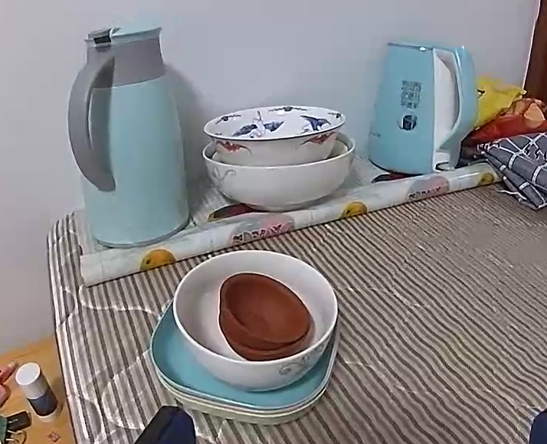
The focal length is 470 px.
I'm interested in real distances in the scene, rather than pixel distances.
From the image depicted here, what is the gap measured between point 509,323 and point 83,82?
48.6 cm

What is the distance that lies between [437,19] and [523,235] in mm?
427

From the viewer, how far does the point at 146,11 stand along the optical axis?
21.63 inches

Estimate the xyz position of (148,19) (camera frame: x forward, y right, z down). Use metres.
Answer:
(0.556, -0.169, -0.262)

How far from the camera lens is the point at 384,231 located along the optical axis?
56.3 cm

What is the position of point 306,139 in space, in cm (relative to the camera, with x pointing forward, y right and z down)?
(53.2, 3.6, -9.4)

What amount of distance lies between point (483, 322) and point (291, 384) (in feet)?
0.709

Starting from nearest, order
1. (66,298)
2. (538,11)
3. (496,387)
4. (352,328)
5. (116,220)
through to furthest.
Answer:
1. (496,387)
2. (352,328)
3. (66,298)
4. (116,220)
5. (538,11)

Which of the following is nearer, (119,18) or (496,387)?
(496,387)

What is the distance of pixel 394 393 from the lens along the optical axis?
0.353 meters

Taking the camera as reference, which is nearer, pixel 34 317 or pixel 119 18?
pixel 119 18

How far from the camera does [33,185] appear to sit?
0.575 meters

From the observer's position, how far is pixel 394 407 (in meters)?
0.341

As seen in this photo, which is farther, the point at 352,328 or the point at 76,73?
the point at 76,73

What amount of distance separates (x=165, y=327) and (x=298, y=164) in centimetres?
25.7

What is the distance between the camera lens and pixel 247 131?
66.5 cm

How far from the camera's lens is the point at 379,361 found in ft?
1.261

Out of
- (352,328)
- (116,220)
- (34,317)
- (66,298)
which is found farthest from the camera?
(34,317)

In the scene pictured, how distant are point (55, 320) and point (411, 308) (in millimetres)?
359

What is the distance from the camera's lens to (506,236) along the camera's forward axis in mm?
556

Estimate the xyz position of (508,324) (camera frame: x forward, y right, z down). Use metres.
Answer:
(0.417, 0.231, 0.099)

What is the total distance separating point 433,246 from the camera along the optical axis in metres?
0.537

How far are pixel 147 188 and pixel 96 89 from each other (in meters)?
0.124
